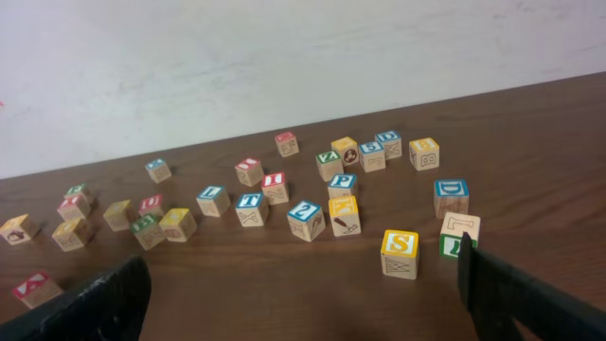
Query: If the camera were level and pointing due north, would the block at (401, 241) be toward the west or east?
Result: east
Query: At a constant speed, which of the block at (401, 241) or the red-faced cube at (275, 188) would the camera reach later if heading straight for it?
Result: the red-faced cube
Query: Interpolating halfway from the block at (401, 241) toward the red-faced cube at (275, 188), is the new point to the right or left of where you started?
Result: left
